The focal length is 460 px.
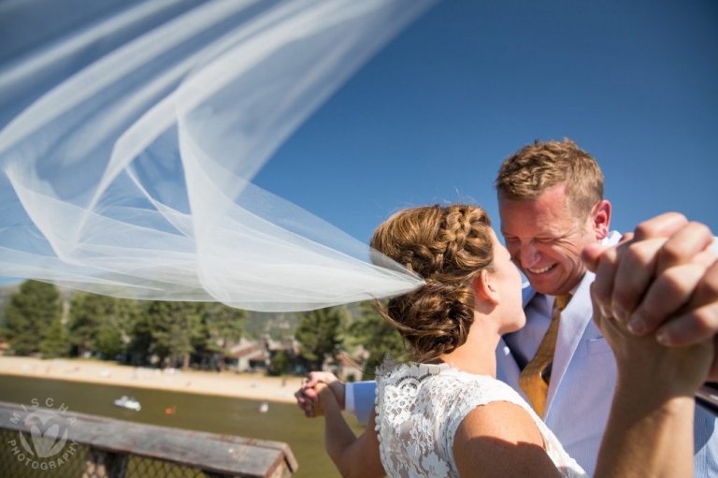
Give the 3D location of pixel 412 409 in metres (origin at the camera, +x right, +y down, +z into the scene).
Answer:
(0.20, 0.63, 1.70)

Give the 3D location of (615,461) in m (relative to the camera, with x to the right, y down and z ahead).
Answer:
(0.46, 0.40, 0.83)

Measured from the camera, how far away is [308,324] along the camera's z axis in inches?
2093

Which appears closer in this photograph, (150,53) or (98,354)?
(150,53)

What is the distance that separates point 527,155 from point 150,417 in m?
34.8

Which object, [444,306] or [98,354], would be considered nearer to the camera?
[444,306]

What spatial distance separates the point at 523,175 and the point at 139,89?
2.33m

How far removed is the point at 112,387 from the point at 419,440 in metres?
55.1

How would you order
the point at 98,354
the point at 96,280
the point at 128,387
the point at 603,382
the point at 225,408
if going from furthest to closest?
the point at 98,354, the point at 128,387, the point at 225,408, the point at 603,382, the point at 96,280

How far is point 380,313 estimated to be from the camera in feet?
6.74

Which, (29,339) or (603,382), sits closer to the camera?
(603,382)

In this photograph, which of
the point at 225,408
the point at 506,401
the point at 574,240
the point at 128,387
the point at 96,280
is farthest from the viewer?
the point at 128,387

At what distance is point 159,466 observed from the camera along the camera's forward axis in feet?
10.1

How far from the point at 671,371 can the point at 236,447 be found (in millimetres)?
2489

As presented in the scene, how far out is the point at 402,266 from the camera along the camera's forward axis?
6.59ft

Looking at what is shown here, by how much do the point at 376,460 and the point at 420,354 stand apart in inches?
24.0

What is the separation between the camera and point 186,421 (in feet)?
100

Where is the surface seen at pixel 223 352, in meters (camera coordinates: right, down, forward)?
(-18.98, 15.90, 64.69)

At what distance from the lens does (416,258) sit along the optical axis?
78.0 inches

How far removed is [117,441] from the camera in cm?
287

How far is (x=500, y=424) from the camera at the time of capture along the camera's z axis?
50.6 inches

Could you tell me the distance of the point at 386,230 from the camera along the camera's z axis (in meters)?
2.13

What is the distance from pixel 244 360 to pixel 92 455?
6924cm
